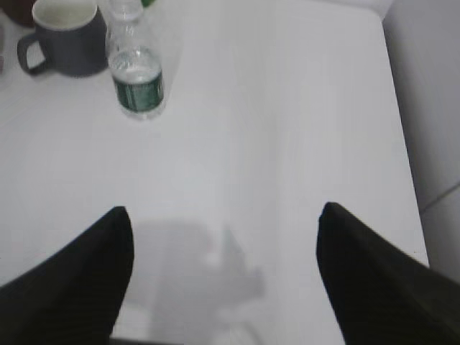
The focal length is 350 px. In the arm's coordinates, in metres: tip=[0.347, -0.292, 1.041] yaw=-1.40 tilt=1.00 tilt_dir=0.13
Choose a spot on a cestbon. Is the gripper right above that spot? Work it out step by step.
Cestbon: at (139, 79)
Going straight down, the gripper lands at: (208, 334)
Gap right in the picture ~ -0.087 m
Gap up in the picture ~ 0.262 m
Picture right, in the arm's axes = (cos(yaw), sin(yaw)) = (cos(-1.40), sin(-1.40)) = (0.170, -0.985)
Picture up, in the arm's axes = (-sin(yaw), cos(yaw)) = (0.985, 0.170)
Move = gap right * picture right + gap up * picture up = -0.087 * (0.170, -0.985) + 0.262 * (0.985, 0.170) = (0.243, 0.130) m
Target = tip + move = (0.347, -0.292) + (0.243, 0.130) = (0.590, -0.162) m
Distance to move = sqrt(0.243**2 + 0.130**2) = 0.276 m
Lined up (within 0.02 m)? 0.276 >= 0.02, so no
